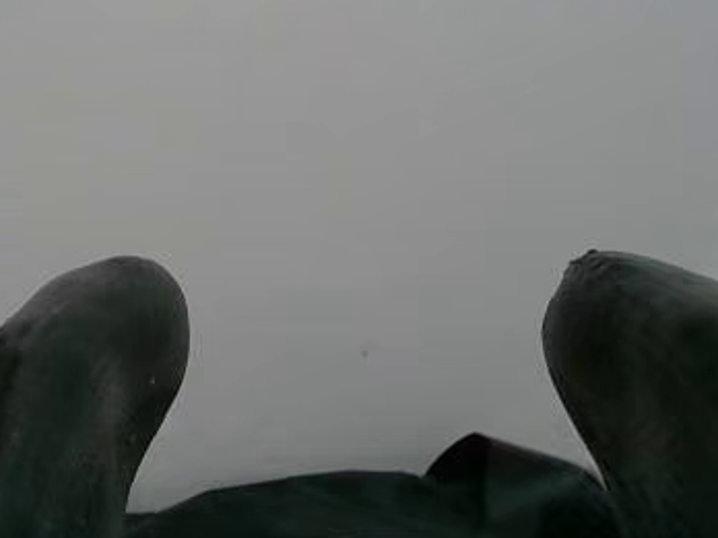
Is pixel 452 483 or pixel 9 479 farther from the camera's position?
pixel 452 483

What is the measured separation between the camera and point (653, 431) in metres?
0.080

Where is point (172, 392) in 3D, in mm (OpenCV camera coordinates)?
(-22, 15, 98)

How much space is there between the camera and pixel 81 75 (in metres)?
0.499

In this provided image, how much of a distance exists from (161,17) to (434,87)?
0.203 metres

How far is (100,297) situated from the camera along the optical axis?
3.29 inches

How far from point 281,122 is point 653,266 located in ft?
1.621

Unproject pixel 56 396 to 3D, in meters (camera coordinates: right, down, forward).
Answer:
(-0.025, 0.010, 0.067)

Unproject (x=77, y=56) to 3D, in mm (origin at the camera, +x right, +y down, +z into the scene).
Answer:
(-170, -129, 492)

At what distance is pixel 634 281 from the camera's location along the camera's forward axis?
89 mm

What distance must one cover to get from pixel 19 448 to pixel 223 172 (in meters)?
0.518

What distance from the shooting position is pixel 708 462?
7.1cm

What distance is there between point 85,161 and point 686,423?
1.646 feet

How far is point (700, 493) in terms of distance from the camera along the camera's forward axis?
72 millimetres

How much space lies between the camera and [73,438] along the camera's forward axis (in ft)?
0.216

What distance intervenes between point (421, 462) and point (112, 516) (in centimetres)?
71.5

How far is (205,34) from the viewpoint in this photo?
51.9 centimetres

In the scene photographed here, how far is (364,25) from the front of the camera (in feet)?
1.834

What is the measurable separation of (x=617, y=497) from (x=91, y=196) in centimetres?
49.6
